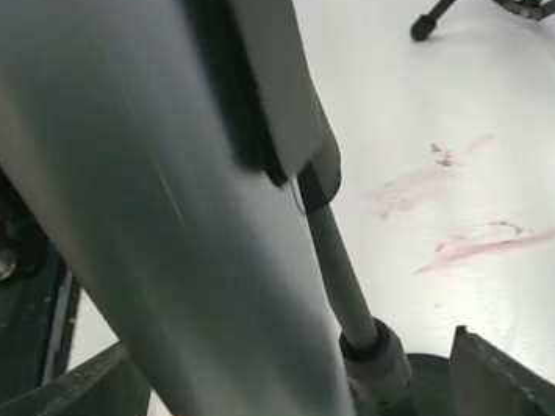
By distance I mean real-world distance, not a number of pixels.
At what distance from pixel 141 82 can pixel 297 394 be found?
0.210ft

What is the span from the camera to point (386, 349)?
8.56 inches

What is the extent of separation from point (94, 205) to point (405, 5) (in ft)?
1.739

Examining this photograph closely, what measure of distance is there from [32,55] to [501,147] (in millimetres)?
409

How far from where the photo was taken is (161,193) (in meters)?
0.079

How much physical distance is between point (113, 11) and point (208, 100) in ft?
0.051

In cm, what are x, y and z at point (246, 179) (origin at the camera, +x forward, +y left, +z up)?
(8.8, 0.4, 0.4)

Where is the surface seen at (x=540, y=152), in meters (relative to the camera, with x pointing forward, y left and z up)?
(0.420, -0.183, 0.039)

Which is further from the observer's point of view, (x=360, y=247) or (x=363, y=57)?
(x=363, y=57)

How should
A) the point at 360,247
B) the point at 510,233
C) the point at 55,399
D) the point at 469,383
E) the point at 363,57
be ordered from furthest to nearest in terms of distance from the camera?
the point at 363,57 → the point at 360,247 → the point at 510,233 → the point at 469,383 → the point at 55,399

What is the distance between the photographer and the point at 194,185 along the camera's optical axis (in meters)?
0.081

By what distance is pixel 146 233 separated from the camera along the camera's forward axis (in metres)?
0.081

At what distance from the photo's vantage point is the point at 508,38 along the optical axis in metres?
0.495

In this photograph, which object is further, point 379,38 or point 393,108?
point 379,38

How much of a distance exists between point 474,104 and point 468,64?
0.044 meters

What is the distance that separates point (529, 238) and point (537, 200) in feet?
0.100

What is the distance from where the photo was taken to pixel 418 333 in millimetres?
367

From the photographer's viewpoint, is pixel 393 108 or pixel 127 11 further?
pixel 393 108

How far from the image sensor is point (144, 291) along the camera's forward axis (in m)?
0.086

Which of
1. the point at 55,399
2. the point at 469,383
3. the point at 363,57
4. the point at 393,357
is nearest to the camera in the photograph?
the point at 55,399

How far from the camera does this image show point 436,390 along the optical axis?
13.05 inches

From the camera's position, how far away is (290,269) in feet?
0.332

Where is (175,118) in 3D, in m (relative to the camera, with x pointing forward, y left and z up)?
(0.076, 0.012, 0.011)
